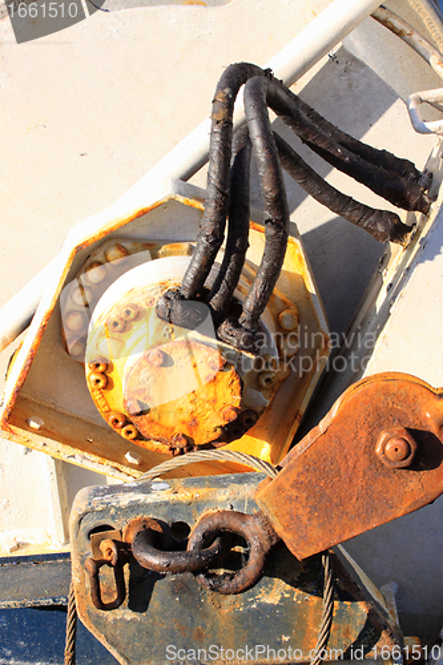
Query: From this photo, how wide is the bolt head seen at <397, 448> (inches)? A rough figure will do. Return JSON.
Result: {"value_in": 2}
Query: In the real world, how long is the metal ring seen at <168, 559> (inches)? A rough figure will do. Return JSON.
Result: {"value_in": 5}
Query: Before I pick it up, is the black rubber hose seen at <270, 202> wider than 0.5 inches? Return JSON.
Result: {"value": true}
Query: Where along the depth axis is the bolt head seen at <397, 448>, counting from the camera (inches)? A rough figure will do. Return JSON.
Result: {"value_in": 36}
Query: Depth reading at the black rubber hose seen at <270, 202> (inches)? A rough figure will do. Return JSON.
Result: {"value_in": 43}
